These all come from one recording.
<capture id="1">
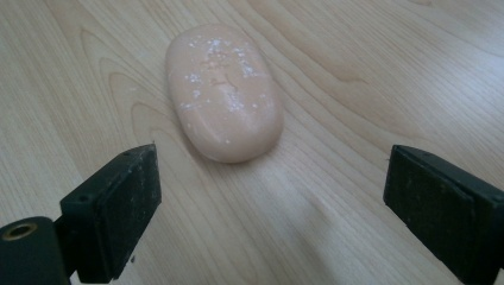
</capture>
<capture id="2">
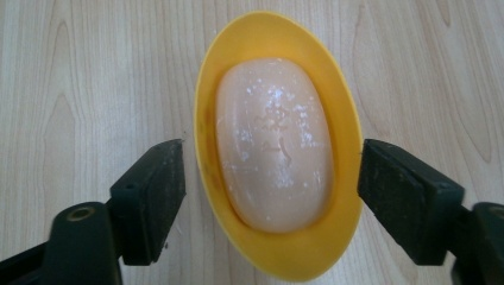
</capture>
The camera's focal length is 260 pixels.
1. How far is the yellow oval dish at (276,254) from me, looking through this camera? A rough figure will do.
12 cm.
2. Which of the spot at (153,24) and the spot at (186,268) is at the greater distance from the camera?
The spot at (153,24).
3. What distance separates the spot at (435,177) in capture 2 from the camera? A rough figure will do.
7 cm.
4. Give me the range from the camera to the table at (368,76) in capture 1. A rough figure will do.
17 cm.
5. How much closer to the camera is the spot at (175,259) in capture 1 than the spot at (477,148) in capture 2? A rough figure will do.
4 cm.
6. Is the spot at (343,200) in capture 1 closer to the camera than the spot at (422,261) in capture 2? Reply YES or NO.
NO.
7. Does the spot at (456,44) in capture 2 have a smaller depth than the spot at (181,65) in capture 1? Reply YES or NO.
NO.
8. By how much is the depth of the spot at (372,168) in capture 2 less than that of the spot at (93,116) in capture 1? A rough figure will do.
7 cm.
